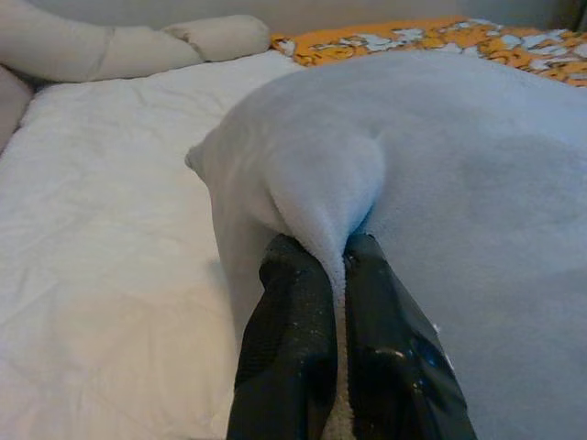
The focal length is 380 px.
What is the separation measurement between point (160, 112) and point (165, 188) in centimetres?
31.8

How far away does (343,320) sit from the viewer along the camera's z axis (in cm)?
7.2

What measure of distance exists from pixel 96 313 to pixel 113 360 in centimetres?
6.5

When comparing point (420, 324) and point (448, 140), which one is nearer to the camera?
point (420, 324)

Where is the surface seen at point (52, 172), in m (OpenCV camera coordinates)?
(-0.403, -0.083, 0.617)

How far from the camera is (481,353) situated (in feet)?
0.277

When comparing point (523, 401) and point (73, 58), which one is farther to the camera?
point (73, 58)

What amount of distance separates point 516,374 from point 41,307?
434 mm

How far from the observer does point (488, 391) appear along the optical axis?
8.1cm

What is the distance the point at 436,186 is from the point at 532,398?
5.9 centimetres

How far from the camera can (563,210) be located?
0.342 feet

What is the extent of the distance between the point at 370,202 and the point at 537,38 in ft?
4.385

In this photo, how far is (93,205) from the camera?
533mm

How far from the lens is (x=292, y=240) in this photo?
0.084m

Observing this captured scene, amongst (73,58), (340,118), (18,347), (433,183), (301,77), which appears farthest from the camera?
(73,58)

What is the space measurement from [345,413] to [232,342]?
29.0 centimetres

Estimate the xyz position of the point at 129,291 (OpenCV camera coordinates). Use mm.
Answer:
(-177, 73, 398)

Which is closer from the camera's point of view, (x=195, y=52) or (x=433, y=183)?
(x=433, y=183)

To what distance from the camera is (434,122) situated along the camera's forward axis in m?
0.131

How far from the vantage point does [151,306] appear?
0.379 m

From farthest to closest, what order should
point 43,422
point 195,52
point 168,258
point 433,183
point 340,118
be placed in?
point 195,52 > point 168,258 > point 43,422 > point 340,118 > point 433,183

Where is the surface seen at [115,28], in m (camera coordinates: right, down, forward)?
(-0.496, -0.532, 1.020)

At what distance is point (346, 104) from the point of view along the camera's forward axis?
0.148m
